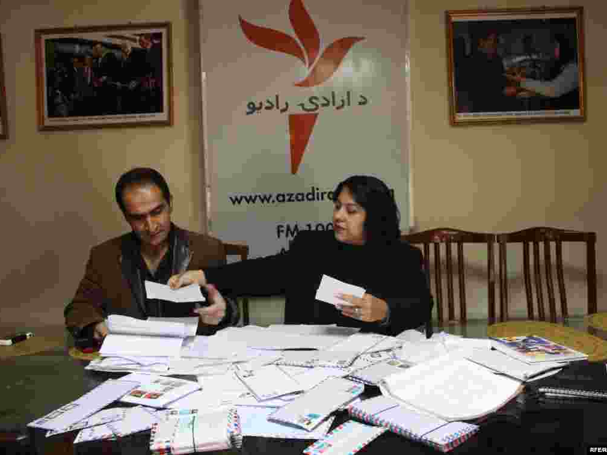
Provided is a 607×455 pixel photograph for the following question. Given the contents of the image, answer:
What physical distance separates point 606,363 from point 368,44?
7.50 ft

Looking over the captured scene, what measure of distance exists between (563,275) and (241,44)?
2452 mm

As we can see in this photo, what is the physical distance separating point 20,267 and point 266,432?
9.29ft

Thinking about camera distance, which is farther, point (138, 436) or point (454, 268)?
point (454, 268)

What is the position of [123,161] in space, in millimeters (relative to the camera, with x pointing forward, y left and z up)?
(3314, 1133, 416)

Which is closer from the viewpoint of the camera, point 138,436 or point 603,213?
point 138,436

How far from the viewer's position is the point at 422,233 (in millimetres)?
2942

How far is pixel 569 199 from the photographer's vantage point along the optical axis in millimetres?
3243

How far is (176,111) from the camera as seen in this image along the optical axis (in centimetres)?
329

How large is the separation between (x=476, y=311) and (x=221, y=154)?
6.11ft

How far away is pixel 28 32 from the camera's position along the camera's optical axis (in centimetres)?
330

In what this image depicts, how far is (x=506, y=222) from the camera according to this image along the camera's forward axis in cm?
327

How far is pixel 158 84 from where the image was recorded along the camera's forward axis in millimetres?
3253

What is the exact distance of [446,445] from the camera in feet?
3.57

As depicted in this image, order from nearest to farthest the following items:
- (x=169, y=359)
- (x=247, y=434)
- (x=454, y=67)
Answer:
(x=247, y=434) < (x=169, y=359) < (x=454, y=67)

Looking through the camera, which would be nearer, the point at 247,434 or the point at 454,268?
the point at 247,434

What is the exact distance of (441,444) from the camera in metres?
1.09

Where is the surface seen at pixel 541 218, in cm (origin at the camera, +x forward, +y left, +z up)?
(326, -147, 6)

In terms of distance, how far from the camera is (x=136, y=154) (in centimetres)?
331

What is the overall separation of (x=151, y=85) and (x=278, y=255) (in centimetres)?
151

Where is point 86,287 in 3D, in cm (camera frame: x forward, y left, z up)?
(236, 97, -27)

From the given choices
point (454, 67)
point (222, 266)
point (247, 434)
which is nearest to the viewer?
point (247, 434)

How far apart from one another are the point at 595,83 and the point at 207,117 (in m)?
2.37
